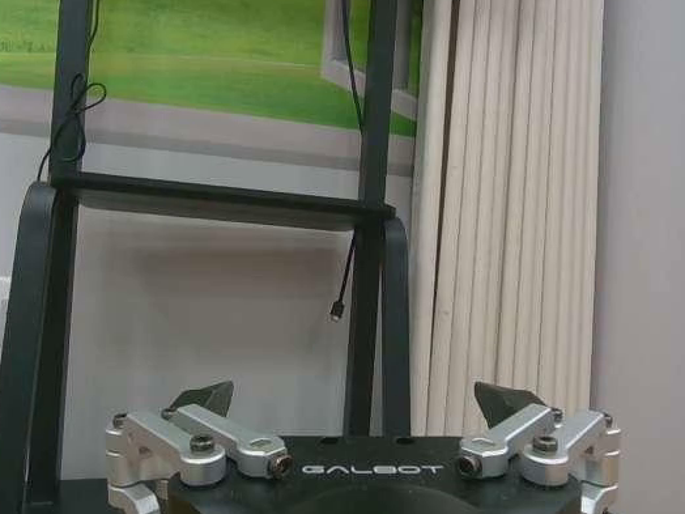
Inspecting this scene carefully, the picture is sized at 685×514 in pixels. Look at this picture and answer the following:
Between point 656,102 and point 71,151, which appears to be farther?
point 656,102

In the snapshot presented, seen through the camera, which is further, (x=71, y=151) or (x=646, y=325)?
(x=646, y=325)

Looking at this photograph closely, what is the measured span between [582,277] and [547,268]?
8.4cm

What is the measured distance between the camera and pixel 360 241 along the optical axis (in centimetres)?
95.9

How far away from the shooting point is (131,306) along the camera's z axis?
94.8cm

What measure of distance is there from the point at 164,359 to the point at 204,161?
1.274 ft

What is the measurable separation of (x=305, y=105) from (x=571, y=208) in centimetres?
56.9

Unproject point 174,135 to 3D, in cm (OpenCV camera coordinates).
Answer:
(-32.1, -23.2, 97.3)

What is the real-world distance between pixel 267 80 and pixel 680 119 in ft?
2.480

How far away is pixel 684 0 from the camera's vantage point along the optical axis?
92.1cm

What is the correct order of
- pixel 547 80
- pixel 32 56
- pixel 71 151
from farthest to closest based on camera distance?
pixel 547 80, pixel 32 56, pixel 71 151

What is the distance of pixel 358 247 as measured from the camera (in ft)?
3.142

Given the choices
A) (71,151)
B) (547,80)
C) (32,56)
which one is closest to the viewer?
(71,151)

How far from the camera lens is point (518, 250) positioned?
0.992m

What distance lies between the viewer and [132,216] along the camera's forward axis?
37.38 inches

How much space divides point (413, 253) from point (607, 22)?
643 mm

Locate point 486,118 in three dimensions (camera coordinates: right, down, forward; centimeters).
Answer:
(27.3, -26.2, 98.1)

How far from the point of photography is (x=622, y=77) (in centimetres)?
103.4

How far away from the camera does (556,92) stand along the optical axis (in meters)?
1.016

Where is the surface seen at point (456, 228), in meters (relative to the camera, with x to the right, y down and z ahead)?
(0.213, -0.053, 0.962)

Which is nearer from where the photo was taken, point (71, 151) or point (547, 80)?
point (71, 151)

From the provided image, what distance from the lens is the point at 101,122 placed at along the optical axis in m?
0.941

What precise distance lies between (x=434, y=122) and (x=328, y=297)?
400mm
